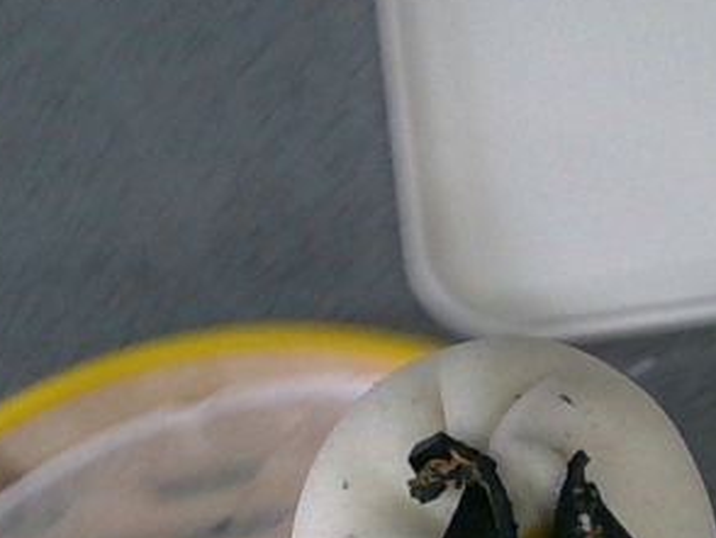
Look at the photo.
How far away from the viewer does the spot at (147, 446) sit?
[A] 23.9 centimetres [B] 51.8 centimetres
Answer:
[A] 23.9 centimetres
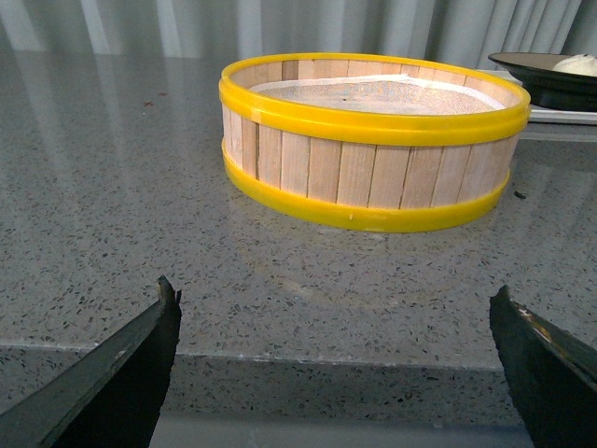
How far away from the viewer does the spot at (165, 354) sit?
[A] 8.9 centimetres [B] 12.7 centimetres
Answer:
[A] 8.9 centimetres
